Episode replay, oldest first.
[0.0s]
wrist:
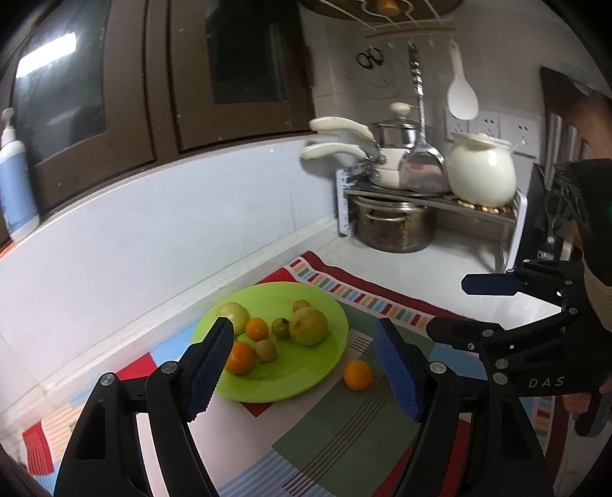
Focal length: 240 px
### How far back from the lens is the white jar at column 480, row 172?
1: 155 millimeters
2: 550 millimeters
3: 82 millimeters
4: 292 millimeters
4: 292 millimeters

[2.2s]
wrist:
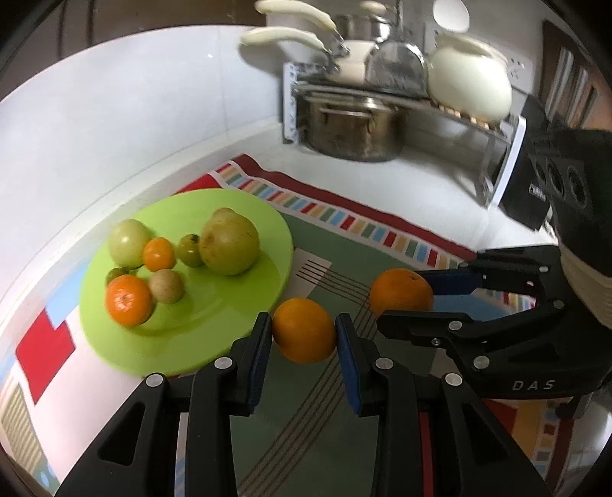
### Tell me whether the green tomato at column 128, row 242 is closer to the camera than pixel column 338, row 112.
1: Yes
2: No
1: Yes

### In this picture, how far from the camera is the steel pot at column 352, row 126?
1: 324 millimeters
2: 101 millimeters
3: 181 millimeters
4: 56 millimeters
1: 324 millimeters

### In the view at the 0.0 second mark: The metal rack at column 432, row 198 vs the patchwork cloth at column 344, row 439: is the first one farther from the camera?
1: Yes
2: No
1: Yes

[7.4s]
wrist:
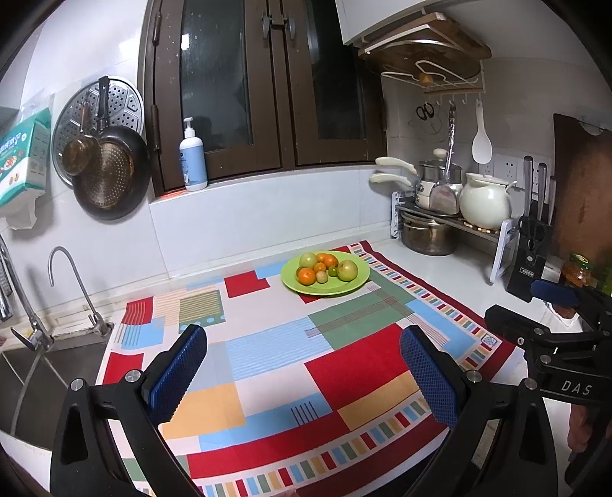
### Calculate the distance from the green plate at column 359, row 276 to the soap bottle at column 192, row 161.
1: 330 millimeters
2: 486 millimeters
2: 486 millimeters

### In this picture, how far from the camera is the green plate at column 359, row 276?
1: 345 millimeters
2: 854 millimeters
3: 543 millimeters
3: 543 millimeters

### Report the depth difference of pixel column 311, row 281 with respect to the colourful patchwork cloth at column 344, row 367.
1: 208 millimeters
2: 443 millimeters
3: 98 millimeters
1: 208 millimeters

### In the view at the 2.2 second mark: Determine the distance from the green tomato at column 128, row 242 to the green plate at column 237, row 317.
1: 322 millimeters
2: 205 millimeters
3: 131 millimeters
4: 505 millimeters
3: 131 millimeters

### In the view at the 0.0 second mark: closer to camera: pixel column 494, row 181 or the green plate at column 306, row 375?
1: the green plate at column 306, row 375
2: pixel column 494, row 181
1: the green plate at column 306, row 375

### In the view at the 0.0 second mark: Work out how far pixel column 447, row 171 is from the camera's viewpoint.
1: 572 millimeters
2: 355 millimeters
2: 355 millimeters

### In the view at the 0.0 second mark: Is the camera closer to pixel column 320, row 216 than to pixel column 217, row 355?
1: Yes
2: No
2: No

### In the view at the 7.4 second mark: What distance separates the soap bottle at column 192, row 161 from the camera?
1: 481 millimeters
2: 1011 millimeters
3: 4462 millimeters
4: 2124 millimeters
1: 481 millimeters

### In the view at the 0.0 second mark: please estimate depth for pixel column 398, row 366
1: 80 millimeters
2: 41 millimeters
1: 80 millimeters

